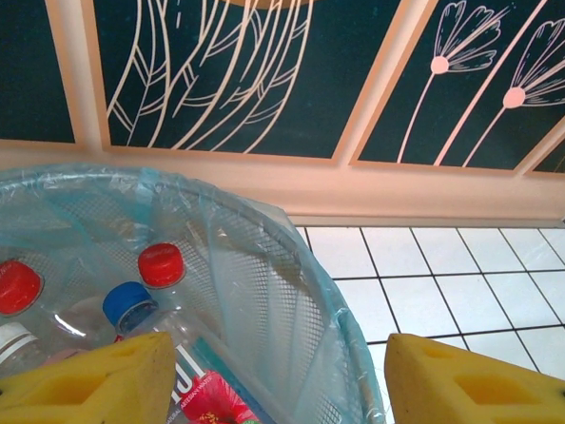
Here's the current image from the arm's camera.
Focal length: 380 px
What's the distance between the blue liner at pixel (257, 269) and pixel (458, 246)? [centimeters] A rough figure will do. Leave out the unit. 54
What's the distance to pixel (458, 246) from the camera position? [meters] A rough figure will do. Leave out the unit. 0.67
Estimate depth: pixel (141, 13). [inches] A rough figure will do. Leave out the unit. 14
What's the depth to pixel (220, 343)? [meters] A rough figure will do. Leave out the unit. 0.23
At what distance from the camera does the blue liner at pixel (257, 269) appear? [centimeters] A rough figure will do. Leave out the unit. 25
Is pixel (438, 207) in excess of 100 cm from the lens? Nope
